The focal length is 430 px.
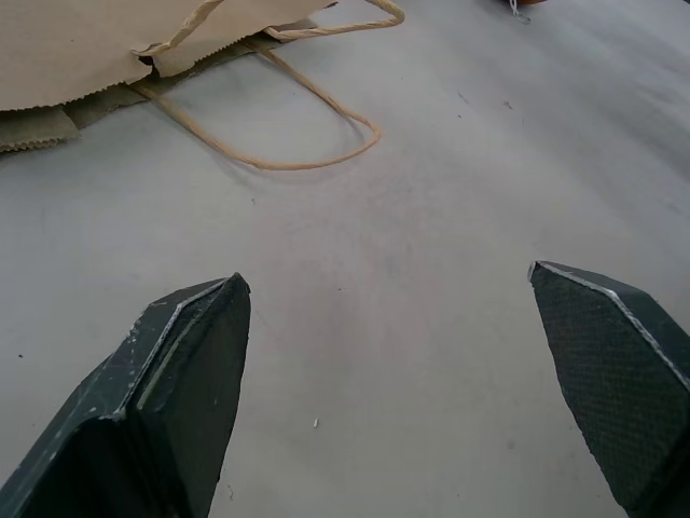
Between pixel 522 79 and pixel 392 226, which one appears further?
pixel 522 79

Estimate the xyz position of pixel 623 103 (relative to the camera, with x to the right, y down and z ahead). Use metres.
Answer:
(0.218, -0.123, 0.334)

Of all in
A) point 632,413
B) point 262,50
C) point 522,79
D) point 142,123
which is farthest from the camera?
point 522,79

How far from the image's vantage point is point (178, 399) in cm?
6.1

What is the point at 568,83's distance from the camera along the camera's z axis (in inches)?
12.81

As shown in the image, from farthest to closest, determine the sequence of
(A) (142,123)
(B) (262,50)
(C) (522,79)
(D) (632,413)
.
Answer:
(C) (522,79), (B) (262,50), (A) (142,123), (D) (632,413)

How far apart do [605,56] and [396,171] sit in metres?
0.31

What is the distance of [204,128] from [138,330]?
13.5 centimetres

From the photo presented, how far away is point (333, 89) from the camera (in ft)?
0.75

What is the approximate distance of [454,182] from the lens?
21.2 centimetres

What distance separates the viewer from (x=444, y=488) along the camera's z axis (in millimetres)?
124

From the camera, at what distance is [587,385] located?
0.256ft

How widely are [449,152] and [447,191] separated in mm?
30

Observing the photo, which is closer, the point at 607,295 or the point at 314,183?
the point at 607,295

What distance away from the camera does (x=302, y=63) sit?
9.20 inches

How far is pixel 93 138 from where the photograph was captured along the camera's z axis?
0.16m

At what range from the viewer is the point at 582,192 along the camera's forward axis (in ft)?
0.80

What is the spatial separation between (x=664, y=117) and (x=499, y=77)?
15.8 centimetres

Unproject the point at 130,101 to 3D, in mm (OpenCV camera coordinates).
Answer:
(-90, -65, 176)

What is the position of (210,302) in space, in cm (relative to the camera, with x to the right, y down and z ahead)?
(-2.5, 0.8, 7.8)

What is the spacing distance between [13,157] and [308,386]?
0.425ft

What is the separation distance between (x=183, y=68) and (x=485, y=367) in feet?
0.59

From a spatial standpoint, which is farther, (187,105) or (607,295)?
(187,105)
